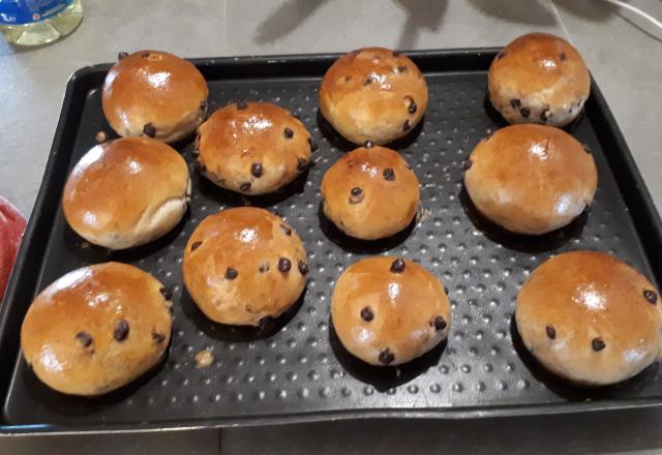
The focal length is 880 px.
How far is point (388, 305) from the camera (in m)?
0.515
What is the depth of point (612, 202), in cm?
60.0
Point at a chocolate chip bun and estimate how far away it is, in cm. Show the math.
Location: (96, 329)
Endpoints: (26, 361), (171, 295)
Span in pixels = sqrt((171 - 26)**2 + (361 - 295)**2) = 159 px
Physical span ~ 9.3 cm
Depth = focal length * physical span / span in pixels = 880 * 9.3 / 159 = 51.5 cm
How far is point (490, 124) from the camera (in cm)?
64.5
